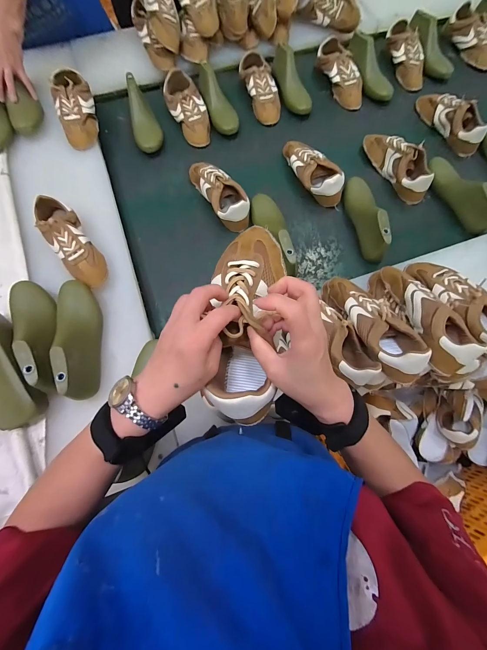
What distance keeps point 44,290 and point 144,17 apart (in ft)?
2.981

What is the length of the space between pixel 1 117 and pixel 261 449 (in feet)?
3.492

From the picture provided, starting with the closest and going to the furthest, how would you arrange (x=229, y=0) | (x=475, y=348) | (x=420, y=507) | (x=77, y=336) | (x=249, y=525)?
(x=249, y=525), (x=420, y=507), (x=475, y=348), (x=77, y=336), (x=229, y=0)

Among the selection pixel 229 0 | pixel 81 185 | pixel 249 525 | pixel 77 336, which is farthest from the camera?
pixel 229 0

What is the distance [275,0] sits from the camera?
32.41 inches

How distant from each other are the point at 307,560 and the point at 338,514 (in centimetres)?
3.6

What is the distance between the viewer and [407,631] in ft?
0.472

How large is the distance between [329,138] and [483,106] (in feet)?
2.312

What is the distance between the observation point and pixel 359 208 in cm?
67.6

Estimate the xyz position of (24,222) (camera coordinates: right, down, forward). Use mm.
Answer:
(-519, -242, 635)

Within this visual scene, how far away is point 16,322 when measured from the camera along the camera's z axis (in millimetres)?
536

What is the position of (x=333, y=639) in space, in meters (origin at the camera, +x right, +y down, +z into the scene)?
(0.045, 0.158, 0.135)

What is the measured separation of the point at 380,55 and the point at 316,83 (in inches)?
10.59

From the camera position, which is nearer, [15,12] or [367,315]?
[367,315]

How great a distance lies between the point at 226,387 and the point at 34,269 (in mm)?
577

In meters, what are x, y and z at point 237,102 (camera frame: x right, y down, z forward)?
(-0.020, -0.718, 0.867)

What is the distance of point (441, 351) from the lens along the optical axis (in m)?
0.460

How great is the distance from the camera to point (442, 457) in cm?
74.5

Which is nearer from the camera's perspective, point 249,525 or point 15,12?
point 249,525

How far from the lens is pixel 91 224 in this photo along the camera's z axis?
2.130 ft

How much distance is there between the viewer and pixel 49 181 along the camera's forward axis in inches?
27.38

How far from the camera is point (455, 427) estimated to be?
76.1 cm
